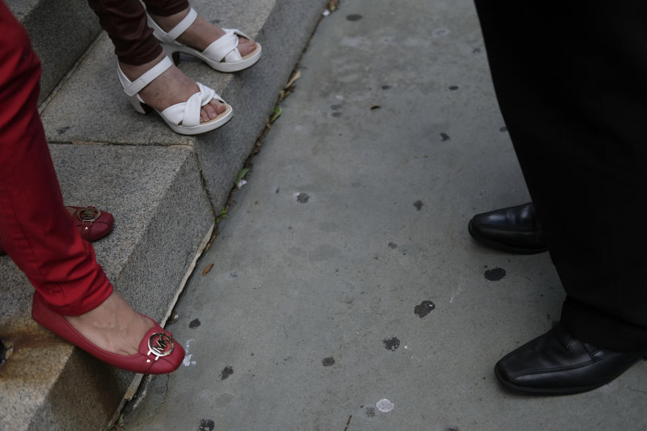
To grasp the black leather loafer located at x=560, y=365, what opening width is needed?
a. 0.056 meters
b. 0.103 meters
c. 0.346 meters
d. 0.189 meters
b.
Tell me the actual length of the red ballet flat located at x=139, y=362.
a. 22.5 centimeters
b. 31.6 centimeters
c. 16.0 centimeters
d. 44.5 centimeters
a.
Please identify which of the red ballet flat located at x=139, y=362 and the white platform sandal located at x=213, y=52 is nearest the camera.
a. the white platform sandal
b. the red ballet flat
b.
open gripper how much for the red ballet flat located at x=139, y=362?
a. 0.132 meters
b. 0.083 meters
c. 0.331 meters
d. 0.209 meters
b.
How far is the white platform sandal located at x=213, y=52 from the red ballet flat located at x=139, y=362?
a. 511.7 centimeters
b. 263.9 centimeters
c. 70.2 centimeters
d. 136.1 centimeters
c.
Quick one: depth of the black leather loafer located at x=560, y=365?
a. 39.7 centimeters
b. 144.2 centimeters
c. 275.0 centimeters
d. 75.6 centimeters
b.
